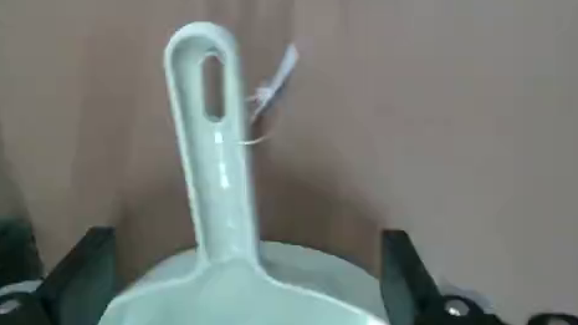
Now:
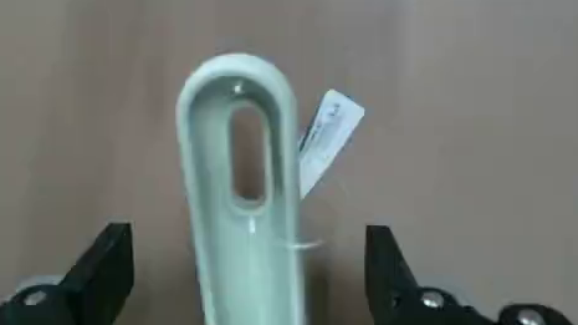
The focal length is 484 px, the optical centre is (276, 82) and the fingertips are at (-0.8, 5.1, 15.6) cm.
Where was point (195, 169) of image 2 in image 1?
[179, 103]
